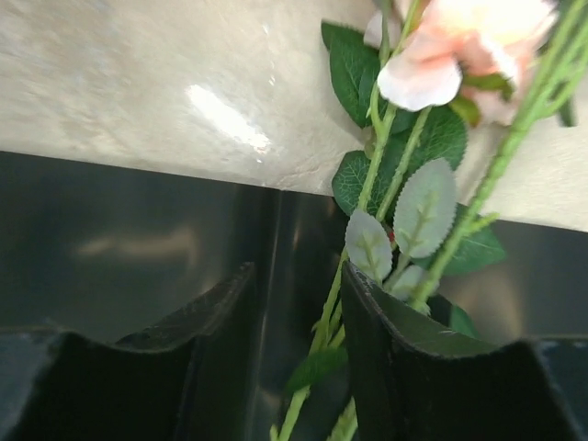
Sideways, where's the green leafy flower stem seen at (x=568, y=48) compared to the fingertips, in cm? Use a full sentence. The lateral shift required before the jaws line up with the green leafy flower stem seen at (x=568, y=48) is 10.4 centimetres right.
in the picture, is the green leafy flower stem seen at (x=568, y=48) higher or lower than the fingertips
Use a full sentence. In the picture, the green leafy flower stem seen at (x=568, y=48) appears higher than the fingertips.
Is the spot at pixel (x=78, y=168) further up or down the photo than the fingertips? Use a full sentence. The spot at pixel (x=78, y=168) is further up in the photo.
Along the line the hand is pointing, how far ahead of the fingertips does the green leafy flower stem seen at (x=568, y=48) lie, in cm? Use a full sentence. Projected onto the approach axis, the distance from the fingertips to the green leafy flower stem seen at (x=568, y=48) comes to 5.9 centimetres.
